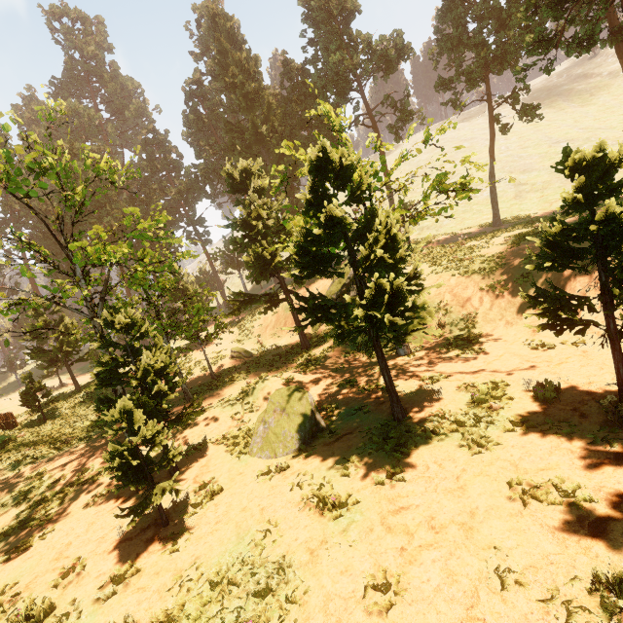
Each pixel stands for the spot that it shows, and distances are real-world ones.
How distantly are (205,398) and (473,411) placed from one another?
13721mm

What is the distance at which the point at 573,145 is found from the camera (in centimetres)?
4425

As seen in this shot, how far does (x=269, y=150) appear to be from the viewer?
4103 cm

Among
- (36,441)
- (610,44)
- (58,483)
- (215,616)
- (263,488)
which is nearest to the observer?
(215,616)

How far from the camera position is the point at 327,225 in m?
8.79

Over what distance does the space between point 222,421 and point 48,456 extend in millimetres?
9479

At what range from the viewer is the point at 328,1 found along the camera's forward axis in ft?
96.2

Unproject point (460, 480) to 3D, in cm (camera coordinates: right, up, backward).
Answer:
(329, -372, -687)

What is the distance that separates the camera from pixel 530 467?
6.62 metres

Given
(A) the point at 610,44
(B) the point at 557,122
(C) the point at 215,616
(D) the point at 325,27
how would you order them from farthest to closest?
(B) the point at 557,122 > (D) the point at 325,27 > (A) the point at 610,44 > (C) the point at 215,616

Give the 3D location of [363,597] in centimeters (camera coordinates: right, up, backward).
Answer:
(85, -468, -511)

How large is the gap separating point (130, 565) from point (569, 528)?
907 centimetres

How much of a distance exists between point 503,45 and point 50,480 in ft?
129

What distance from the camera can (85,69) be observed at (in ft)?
182

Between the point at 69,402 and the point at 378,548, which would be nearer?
the point at 378,548

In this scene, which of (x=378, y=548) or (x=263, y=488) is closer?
(x=378, y=548)

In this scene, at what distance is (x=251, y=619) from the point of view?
16.9 ft

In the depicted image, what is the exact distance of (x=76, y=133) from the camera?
5216 cm

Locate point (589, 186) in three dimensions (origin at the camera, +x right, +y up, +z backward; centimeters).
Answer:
(581, 262, -652)

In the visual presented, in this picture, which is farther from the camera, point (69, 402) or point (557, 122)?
point (557, 122)

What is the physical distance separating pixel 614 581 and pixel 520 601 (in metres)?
1.29

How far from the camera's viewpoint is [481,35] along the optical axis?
24.7 m

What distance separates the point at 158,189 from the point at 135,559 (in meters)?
47.6
